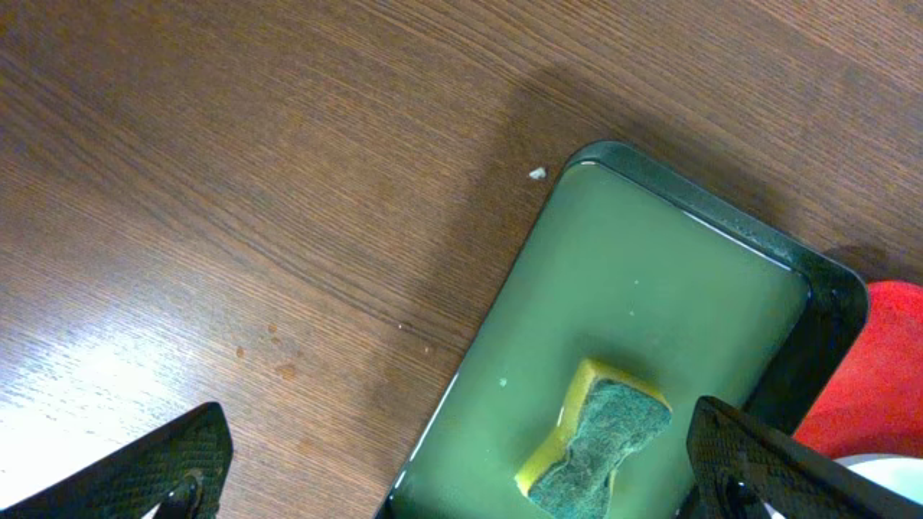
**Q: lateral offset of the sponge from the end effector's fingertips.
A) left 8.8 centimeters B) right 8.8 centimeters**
B) right 8.8 centimeters

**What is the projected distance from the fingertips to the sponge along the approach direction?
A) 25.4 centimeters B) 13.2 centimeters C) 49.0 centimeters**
B) 13.2 centimeters

